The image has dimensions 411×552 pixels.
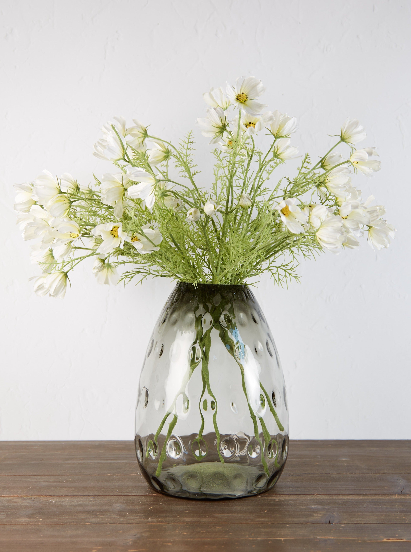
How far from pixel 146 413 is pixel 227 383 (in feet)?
0.47

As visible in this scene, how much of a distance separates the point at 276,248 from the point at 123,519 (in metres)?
0.48

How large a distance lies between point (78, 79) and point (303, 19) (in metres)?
0.50

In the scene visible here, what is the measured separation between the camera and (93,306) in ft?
3.29

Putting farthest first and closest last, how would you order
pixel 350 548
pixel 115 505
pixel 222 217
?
pixel 222 217 > pixel 115 505 > pixel 350 548

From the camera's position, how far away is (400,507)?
72 centimetres

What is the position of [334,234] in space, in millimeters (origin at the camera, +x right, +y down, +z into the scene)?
(175, -57, 621)

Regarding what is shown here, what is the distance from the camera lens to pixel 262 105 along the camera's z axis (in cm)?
65

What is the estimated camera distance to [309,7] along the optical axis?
977 millimetres

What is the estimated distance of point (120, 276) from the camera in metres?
0.99

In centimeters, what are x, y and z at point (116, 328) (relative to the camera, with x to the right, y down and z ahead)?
(-20, 12, 101)

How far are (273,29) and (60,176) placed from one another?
0.55 meters

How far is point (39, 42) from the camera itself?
0.97 m

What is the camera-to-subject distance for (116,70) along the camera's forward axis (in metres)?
0.97

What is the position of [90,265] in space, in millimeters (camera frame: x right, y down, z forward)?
(-251, -23, 996)

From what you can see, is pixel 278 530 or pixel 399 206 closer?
pixel 278 530

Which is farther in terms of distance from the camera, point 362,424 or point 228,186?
point 362,424

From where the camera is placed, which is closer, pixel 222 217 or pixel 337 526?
pixel 337 526

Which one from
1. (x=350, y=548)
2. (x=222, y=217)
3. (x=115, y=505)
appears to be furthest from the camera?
(x=222, y=217)

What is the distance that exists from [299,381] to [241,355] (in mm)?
358

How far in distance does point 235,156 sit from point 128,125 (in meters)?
0.39

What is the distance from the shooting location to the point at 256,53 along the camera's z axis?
3.21 ft

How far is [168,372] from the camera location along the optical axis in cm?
72
